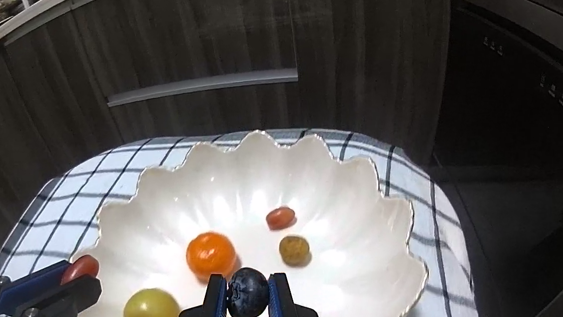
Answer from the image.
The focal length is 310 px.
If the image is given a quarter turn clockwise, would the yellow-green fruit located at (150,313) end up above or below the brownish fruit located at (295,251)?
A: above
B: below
A

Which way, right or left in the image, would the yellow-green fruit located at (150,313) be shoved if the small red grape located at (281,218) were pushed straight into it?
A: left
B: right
A

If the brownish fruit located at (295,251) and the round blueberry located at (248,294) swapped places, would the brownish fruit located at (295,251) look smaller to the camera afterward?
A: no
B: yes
A

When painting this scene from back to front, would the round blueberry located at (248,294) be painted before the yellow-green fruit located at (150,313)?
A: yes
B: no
B

